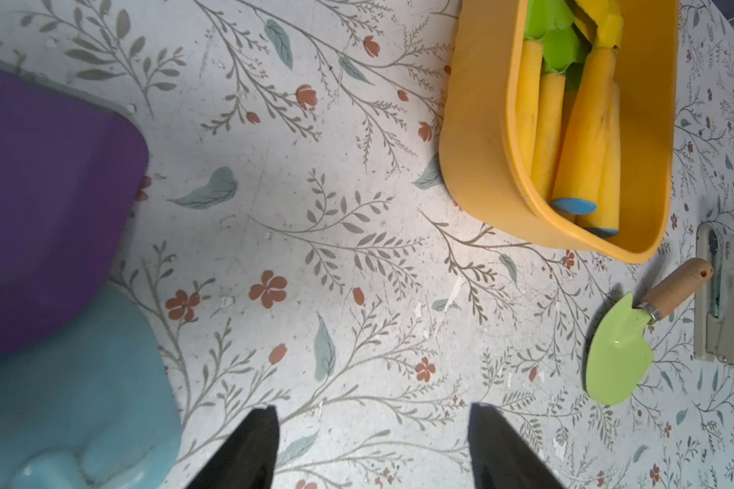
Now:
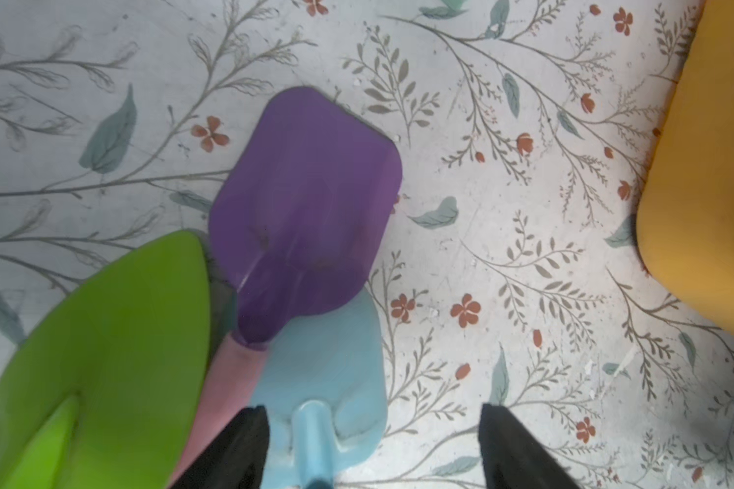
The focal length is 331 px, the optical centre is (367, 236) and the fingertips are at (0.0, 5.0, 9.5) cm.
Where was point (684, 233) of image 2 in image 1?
[467, 162]
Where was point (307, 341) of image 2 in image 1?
[22, 385]
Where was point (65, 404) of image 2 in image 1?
out of view
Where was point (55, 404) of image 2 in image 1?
out of view
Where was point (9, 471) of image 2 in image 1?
out of view
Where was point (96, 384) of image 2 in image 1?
out of view
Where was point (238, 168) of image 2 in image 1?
out of view
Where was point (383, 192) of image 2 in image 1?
[110, 176]
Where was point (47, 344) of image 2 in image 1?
out of view
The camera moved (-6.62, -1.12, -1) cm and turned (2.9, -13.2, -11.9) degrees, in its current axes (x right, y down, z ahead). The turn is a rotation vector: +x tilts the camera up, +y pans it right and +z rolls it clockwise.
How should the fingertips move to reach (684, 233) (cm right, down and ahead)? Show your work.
Same point in image 1: (467, 162)
Lens distortion: small
With the camera's turn undone = (467, 162) rotated by (-2.9, 13.2, 11.9) degrees = (570, 205)
Shift in x = 570 - 684 = -114 px
Pixels from centre = 570 - 367 = 203 px
Depth = (focal length * move right - pixels from centre * move ahead) / shift = (331 * (-6.62) - 203 * (-1)) / (-114) = (-2191.22 - (-203)) / (-114) = -1988.22 / (-114) = 17.4 cm
Right of the camera = (x - centre x) * depth / focal length = (684 - 367) * 17.4 / 331 = 16.7 cm
Down from the camera = (y - centre y) * depth / focal length = (233 - 236) * 17.4 / 331 = -0.2 cm
Offset = (right, down, depth) - fingertips = (16.7, -0.2, 17.4) - (0.0, 5.0, 9.5) = (16.7, -5.2, 7.9) cm
Is that point where the fingertips would close? no
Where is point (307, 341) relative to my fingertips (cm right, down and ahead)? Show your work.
Same point in image 1: (22, 385)
Lens distortion: small
With the camera's turn undone = (22, 385) rotated by (-2.9, 13.2, 11.9) degrees = (129, 320)
Shift in x = 129 - 307 = -178 px
Pixels from centre = 129 - 367 = -238 px
Depth = (focal length * move right - pixels from centre * move ahead) / shift = (331 * (-6.62) - (-238) * (-1)) / (-178) = (-2191.22 - 238) / (-178) = -2429.22 / (-178) = 13.6 cm
Right of the camera ≈ -2.5 cm
Down from the camera ≈ 4.1 cm
Offset = (right, down, depth) - fingertips = (-2.5, 4.1, 13.6) - (0.0, 5.0, 9.5) = (-2.5, -0.9, 4.1) cm
Is that point where the fingertips would close? no
